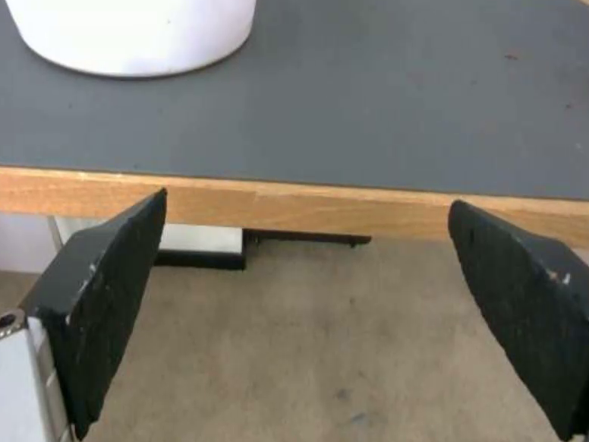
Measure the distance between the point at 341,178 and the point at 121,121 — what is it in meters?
0.139

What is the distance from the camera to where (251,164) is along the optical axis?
217 millimetres

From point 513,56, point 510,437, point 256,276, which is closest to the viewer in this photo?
point 513,56

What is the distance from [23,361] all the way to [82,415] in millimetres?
18

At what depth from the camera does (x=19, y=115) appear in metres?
0.220

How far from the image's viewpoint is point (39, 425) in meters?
0.059

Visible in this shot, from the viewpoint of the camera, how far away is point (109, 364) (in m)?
0.090

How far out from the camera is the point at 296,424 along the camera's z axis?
88.0 centimetres

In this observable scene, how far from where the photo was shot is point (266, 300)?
1.094 metres

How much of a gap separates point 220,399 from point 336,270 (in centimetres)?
48.5

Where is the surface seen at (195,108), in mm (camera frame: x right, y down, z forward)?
(-67, -57, 246)

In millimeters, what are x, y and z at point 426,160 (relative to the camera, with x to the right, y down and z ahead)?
(84, -29, 241)

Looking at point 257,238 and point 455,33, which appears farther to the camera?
point 257,238

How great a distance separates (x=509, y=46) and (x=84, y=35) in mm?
387

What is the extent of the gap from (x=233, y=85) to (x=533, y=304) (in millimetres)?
226

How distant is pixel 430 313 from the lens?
114.6 centimetres

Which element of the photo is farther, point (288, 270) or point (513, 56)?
point (288, 270)

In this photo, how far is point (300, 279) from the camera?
115.9 cm

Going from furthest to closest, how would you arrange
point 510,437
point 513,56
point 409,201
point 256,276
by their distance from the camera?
1. point 256,276
2. point 510,437
3. point 513,56
4. point 409,201

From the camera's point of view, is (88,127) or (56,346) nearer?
(56,346)

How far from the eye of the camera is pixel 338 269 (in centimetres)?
120.9

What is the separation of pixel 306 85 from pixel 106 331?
224 millimetres

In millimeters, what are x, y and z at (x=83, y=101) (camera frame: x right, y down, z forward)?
(-139, -59, 237)
